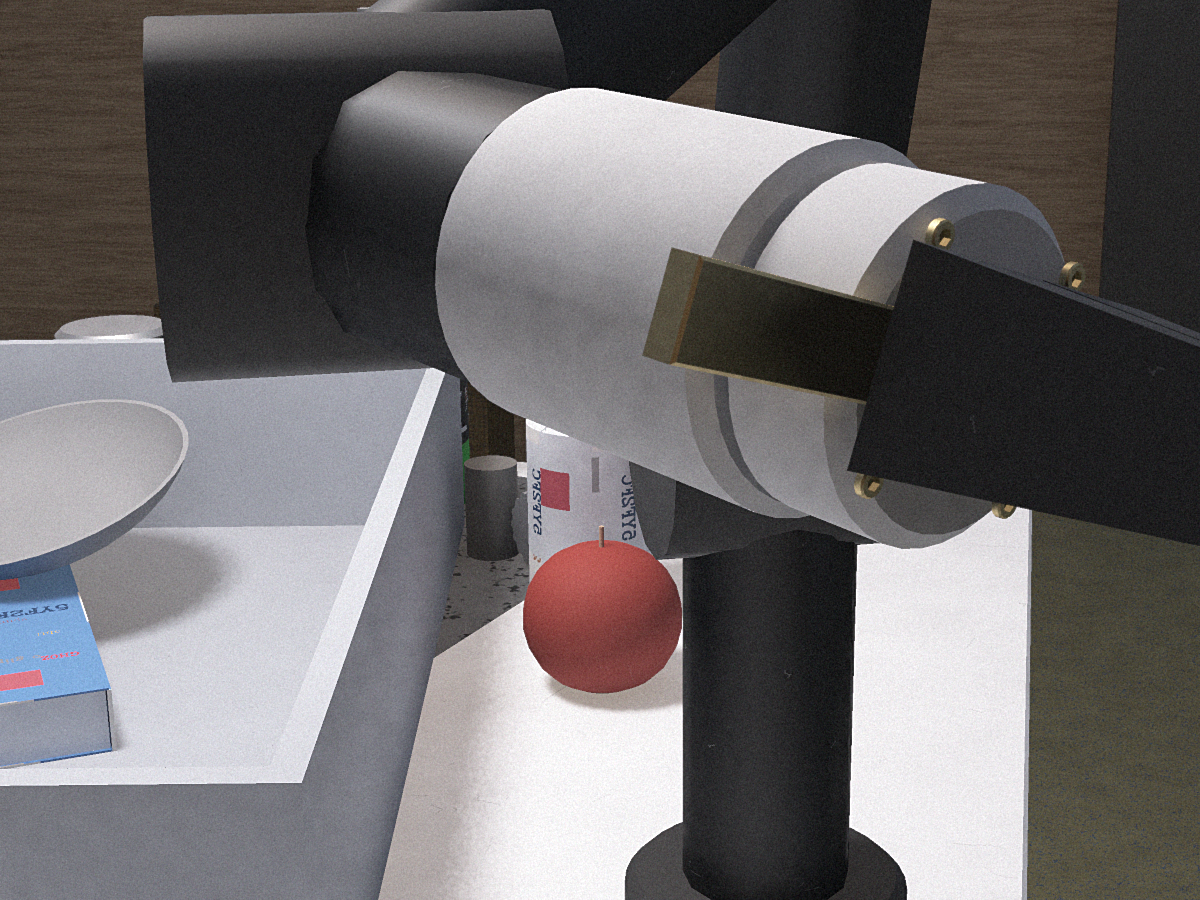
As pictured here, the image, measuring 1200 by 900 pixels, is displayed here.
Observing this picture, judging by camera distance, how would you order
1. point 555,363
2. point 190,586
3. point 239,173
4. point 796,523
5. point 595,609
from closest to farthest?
point 555,363 → point 239,173 → point 796,523 → point 595,609 → point 190,586

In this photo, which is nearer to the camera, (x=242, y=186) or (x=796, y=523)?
(x=242, y=186)

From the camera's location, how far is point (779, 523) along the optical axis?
58.1cm

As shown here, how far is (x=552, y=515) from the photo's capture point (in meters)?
0.949

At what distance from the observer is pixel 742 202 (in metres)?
0.272

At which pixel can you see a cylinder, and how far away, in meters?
(490,507), 1.064 meters

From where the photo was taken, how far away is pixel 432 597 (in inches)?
36.60

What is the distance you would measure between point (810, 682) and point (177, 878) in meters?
0.210

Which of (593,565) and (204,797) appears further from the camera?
(593,565)

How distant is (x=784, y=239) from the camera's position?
26.7 centimetres

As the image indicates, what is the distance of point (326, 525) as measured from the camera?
1130 millimetres

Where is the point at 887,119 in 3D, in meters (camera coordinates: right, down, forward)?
(0.081, -0.093, 0.517)

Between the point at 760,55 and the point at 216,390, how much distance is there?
2.178ft

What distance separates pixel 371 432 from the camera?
3.654 feet

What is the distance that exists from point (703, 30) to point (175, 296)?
0.464 ft

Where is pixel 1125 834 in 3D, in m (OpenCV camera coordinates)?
(0.661, 0.483, 2.300)

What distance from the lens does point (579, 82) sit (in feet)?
1.288

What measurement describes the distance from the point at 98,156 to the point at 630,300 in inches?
143.60
